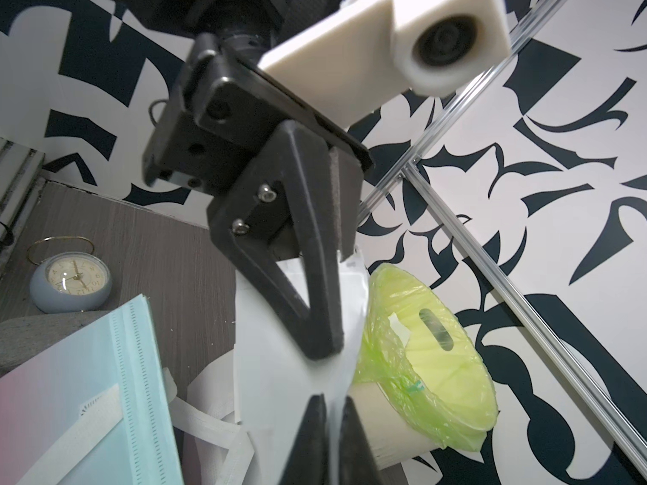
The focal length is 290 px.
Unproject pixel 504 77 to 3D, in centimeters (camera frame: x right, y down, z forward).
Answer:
(45.0, -38.2, 68.4)

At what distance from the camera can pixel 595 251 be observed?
0.485m

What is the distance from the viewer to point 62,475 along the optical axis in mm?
209

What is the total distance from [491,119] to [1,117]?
98.7 centimetres

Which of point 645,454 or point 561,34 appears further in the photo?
point 561,34

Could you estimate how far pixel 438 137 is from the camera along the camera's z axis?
2.572ft

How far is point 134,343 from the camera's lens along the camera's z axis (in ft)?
0.795

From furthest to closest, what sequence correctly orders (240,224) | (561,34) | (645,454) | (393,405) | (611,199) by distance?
(561,34) > (611,199) > (645,454) > (393,405) > (240,224)

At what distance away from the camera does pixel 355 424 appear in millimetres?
77

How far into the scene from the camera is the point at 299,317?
10.3 cm

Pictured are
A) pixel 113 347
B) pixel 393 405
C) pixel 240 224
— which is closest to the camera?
pixel 240 224

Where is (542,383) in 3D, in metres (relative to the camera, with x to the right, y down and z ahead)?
(0.409, 0.245, 0.504)

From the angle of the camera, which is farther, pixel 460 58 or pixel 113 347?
pixel 113 347

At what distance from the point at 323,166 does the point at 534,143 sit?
0.696m

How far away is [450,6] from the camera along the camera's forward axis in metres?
0.085

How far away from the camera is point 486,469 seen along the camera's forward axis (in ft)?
1.761

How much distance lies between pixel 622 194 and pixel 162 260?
34.10 inches

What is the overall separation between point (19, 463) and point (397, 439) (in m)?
0.369

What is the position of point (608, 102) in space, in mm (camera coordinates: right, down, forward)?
(548, -251, 518)

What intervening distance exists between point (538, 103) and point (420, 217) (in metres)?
0.353

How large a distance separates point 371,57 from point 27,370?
352 mm

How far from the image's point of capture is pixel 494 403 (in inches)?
16.85

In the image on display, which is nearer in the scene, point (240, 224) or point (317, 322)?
point (317, 322)
